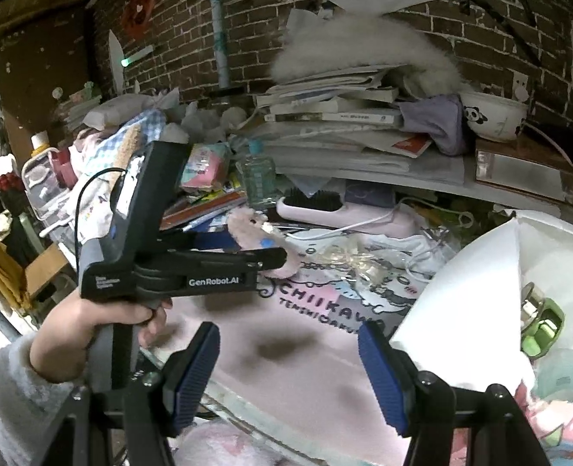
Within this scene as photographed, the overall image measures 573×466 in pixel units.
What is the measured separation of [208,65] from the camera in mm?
770

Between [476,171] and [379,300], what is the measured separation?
0.21 meters

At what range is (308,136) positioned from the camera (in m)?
0.39

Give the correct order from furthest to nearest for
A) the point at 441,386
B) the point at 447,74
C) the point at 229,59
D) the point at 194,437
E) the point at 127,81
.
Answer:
the point at 127,81 > the point at 229,59 > the point at 447,74 > the point at 194,437 > the point at 441,386

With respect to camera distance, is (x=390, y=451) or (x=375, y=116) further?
(x=375, y=116)

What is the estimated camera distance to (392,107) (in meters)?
0.35

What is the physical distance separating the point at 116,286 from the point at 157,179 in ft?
0.24

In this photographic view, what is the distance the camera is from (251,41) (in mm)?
649

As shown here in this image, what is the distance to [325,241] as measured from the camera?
0.35 metres

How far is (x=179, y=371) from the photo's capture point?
0.248ft

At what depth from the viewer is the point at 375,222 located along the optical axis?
33.0 centimetres

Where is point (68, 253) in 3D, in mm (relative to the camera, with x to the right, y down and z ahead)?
(-412, 27, 375)

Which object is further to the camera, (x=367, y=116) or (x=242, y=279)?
(x=367, y=116)

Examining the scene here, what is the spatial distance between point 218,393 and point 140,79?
52.58 inches

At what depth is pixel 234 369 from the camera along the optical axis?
215 mm

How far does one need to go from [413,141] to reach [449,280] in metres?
0.27

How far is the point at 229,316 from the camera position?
26.4 cm

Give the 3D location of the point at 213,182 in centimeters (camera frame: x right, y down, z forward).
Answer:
(-12.4, -8.7, 43.6)

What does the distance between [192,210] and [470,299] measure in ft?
1.28

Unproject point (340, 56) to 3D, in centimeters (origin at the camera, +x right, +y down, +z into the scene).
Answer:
(9.6, -32.5, 39.9)

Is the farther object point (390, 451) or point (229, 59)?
point (229, 59)

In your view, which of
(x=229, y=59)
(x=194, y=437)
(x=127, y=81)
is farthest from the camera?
(x=127, y=81)

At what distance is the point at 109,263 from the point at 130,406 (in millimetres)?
108
